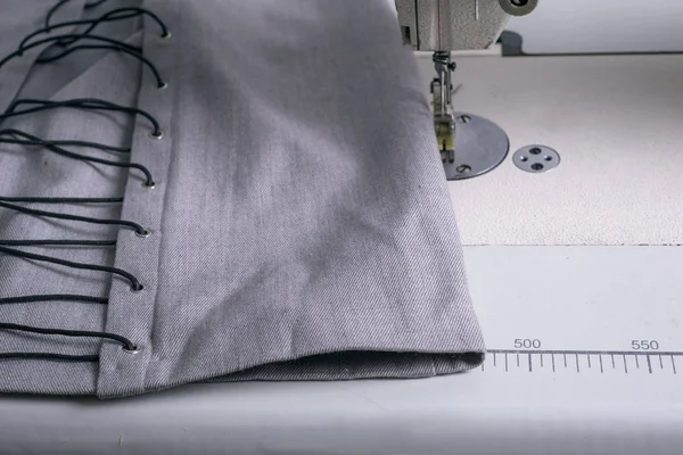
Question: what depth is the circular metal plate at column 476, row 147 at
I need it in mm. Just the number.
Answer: 720

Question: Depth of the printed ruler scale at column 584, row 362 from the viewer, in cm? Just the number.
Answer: 59.9

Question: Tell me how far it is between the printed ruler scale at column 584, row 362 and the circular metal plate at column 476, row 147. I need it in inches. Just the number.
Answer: 6.3

